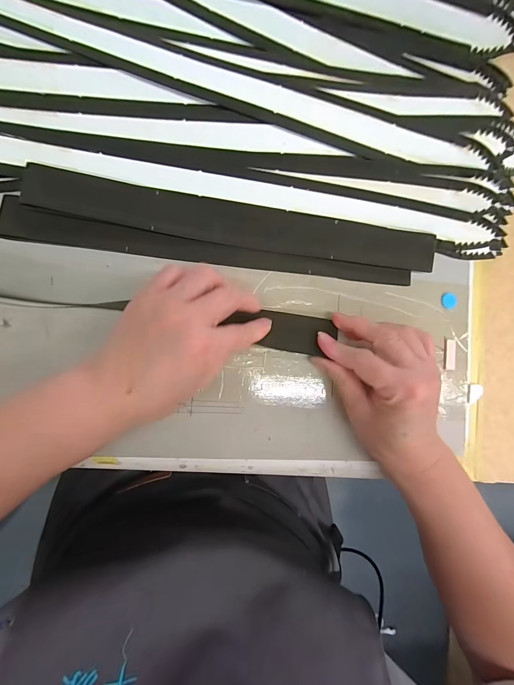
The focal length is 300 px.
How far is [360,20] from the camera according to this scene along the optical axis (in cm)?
27.1

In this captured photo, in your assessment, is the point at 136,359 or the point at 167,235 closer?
the point at 136,359

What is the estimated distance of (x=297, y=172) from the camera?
265mm

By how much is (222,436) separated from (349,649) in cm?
17.0

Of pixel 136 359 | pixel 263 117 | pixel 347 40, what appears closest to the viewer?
pixel 136 359

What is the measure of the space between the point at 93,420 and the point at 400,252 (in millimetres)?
300

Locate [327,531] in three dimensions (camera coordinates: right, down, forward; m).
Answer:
(0.105, 0.283, 0.456)

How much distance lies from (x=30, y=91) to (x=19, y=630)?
1.198 feet

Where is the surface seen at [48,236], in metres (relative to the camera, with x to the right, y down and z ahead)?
(-0.171, -0.087, 0.249)

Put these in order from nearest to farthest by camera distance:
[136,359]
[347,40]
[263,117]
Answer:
[136,359] < [263,117] < [347,40]

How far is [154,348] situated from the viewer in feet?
0.624

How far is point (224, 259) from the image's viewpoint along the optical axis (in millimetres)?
273

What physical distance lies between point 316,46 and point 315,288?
0.218 metres

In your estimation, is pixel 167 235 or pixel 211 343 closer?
pixel 211 343

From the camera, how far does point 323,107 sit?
0.812ft

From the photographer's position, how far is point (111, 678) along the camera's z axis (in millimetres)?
173

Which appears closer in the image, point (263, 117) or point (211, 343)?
point (211, 343)

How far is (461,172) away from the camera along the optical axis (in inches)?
10.68

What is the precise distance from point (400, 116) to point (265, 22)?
0.484 feet

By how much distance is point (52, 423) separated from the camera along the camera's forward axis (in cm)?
18.0

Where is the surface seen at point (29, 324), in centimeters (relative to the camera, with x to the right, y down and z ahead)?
(-18.7, -1.5, 25.1)

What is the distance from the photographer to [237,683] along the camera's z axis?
0.179 metres

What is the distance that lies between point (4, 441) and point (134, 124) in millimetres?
241
